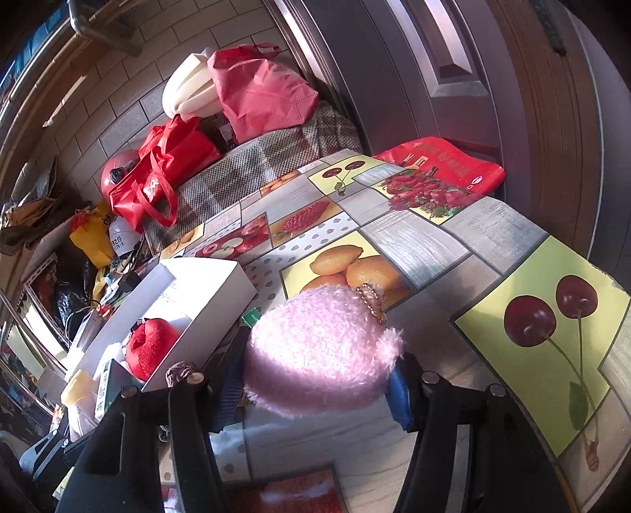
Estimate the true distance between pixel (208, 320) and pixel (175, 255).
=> roughly 38.6 cm
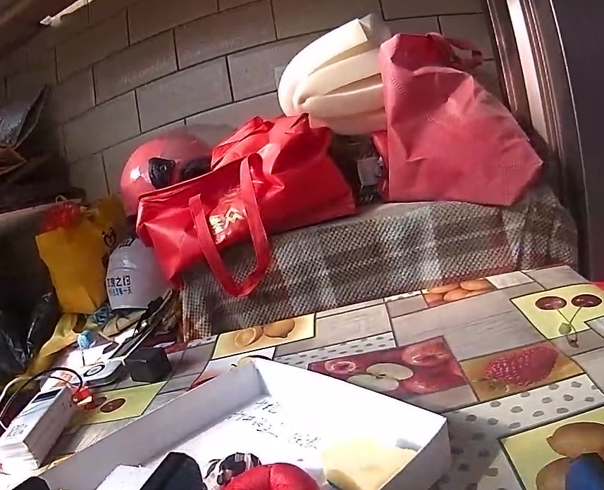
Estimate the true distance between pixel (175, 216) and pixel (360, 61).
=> roughly 44.3 cm
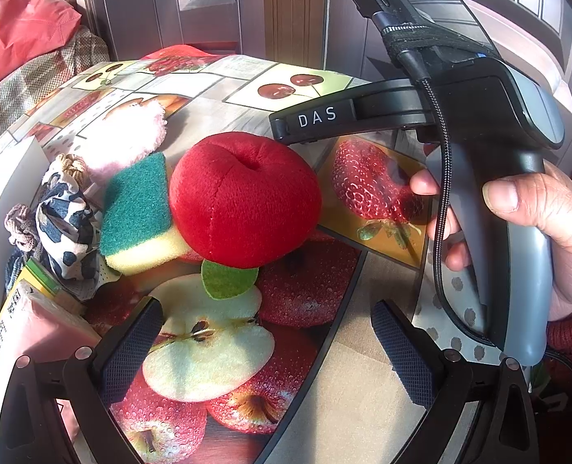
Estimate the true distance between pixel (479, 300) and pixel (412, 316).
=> roughly 5.1 cm
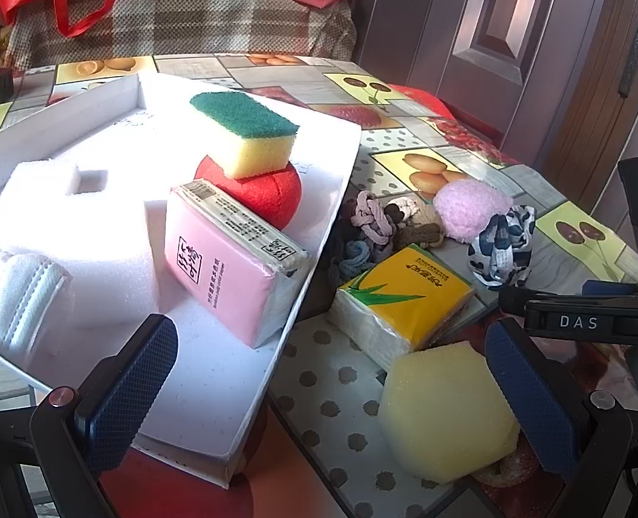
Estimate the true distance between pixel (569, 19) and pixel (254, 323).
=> roughly 76.8 cm
